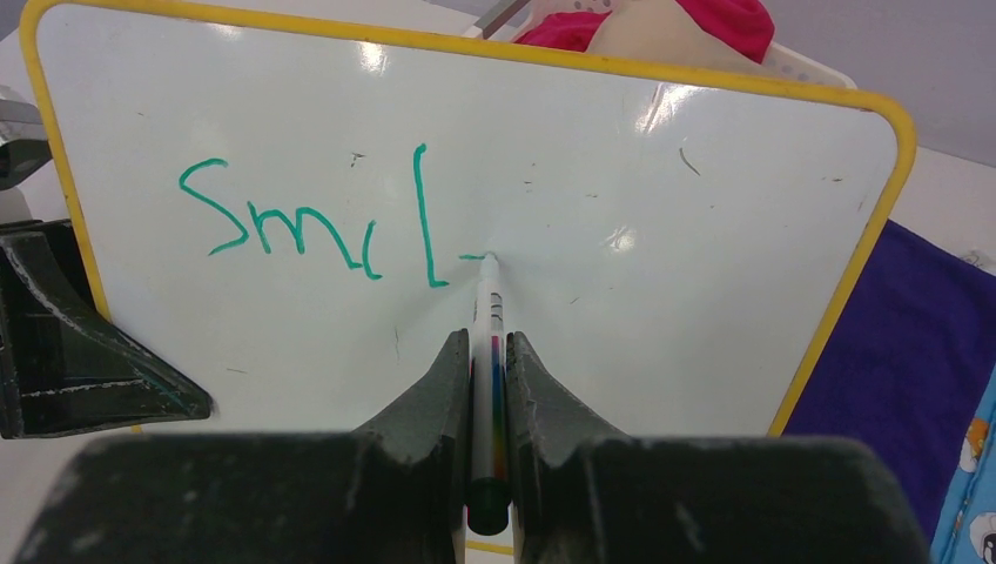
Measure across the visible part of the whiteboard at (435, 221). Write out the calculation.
Actual size ≈ 34.3 cm
Opposite edges: (73, 214), (878, 230)
Size in the image = √((878 - 73)² + (230 - 214)²) = 805 px
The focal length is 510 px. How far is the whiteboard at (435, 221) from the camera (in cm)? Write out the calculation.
Distance = focal length × actual size / size in the image = 510 × 34.3 / 805 = 21.7 cm
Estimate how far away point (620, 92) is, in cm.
18.8
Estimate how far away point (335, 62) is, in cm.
19.4
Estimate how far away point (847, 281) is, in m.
0.209
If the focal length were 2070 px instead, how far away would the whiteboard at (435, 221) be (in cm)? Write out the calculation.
Distance = focal length × actual size / size in the image = 2070 × 34.3 / 805 = 88.2 cm
